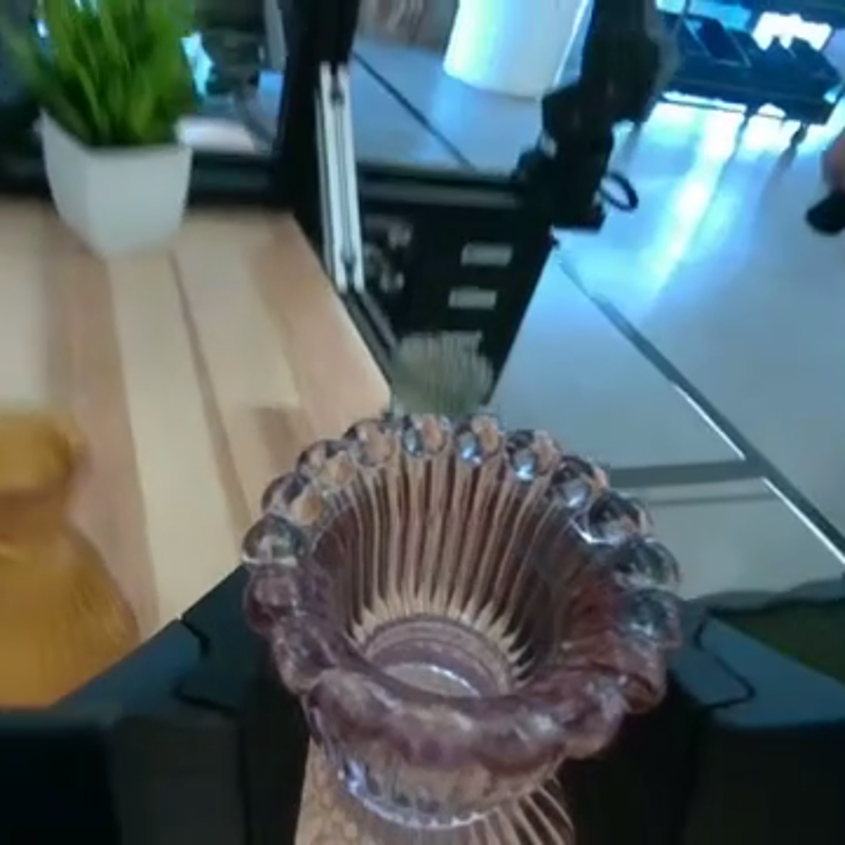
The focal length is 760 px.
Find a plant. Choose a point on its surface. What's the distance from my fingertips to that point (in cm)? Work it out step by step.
Where the fingertips would meet: pixel (423, 564), depth ≈ 11.0 cm
Plant: pixel (104, 71), depth ≈ 46.6 cm
Ahead = object depth - fingertip depth = 46.6 - 11.0 = 35.6 cm
Right of the fingertips ≈ -16.3 cm
Down from the fingertips ≈ -24.1 cm
Straight-line distance = √(ahead² + right² + down²) = √(35.6² + (-16.3)² + (-24.1)²) = 46.0 cm
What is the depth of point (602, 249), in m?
3.416
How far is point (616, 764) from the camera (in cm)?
7.2
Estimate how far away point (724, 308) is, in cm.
314.7
